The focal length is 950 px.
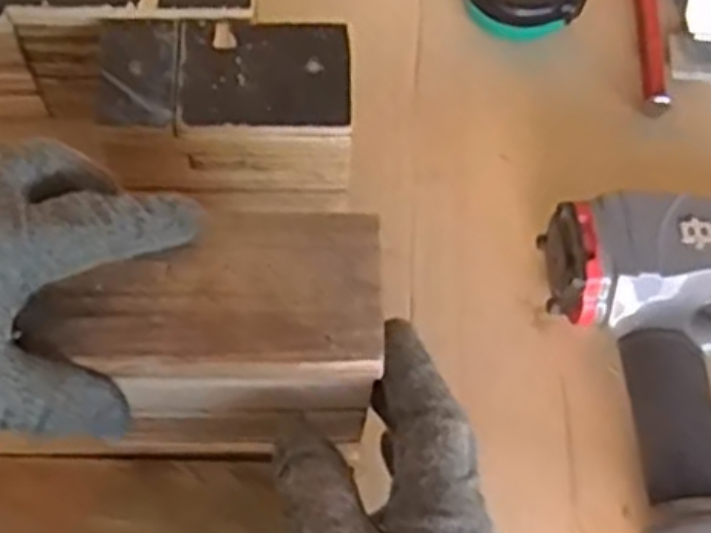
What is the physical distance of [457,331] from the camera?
50.5 centimetres

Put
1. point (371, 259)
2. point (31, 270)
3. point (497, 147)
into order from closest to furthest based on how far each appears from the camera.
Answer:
point (31, 270) < point (371, 259) < point (497, 147)

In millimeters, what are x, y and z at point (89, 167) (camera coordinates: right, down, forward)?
(-103, -38, 371)

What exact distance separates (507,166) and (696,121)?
0.111 m

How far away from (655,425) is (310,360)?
0.187 meters

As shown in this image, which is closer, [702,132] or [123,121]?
[123,121]

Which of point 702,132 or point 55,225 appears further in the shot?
point 702,132

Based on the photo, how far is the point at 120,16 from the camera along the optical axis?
46.5 cm

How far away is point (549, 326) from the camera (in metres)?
0.501

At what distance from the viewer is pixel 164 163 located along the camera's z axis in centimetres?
46.5

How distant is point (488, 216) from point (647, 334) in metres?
0.114

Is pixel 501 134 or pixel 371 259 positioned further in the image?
pixel 501 134

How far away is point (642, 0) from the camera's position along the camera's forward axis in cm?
57.9

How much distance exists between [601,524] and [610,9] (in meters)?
0.304

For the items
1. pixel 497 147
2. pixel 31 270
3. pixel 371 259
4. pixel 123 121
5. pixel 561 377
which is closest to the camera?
pixel 31 270

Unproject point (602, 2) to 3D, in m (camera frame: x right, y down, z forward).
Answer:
(0.147, -0.157, 0.582)

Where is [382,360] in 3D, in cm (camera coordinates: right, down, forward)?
(1.0, 3.6, 36.0)

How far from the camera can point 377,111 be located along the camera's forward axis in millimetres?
554

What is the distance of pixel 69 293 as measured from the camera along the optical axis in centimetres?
36.0

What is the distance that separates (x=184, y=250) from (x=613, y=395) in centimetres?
23.9

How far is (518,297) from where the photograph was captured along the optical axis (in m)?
0.509

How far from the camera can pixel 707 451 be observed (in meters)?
0.435
